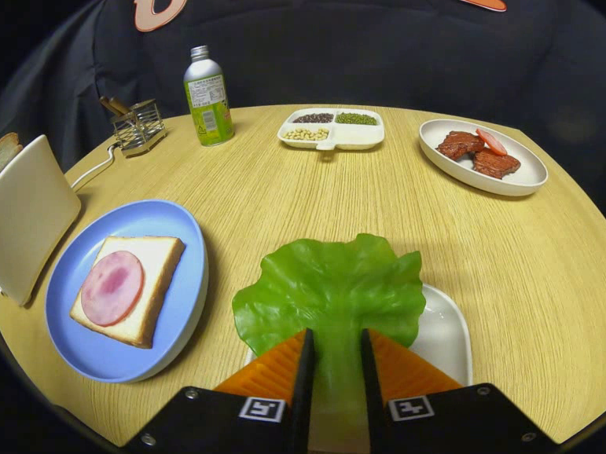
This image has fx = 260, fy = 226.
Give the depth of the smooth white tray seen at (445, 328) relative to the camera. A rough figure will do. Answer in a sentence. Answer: Relative to the camera, the smooth white tray seen at (445, 328) sits at a depth of 14 cm.
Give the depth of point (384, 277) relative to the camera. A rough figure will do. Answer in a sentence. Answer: Relative to the camera, point (384, 277) sits at a depth of 15 cm.
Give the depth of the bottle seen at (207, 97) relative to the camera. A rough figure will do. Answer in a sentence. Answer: Relative to the camera, the bottle seen at (207, 97) sits at a depth of 33 cm.
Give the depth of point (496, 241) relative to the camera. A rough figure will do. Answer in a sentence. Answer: Relative to the camera, point (496, 241) sits at a depth of 20 cm.
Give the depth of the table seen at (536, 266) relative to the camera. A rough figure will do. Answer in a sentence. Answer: Relative to the camera, the table seen at (536, 266) sits at a depth of 17 cm.
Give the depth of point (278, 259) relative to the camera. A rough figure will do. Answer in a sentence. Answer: Relative to the camera, point (278, 259) sits at a depth of 16 cm.
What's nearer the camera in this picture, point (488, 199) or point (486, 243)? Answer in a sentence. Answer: Of point (488, 199) and point (486, 243), the camera is closer to point (486, 243).
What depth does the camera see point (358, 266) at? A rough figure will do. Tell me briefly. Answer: Measured from the camera, point (358, 266) is 16 cm away.
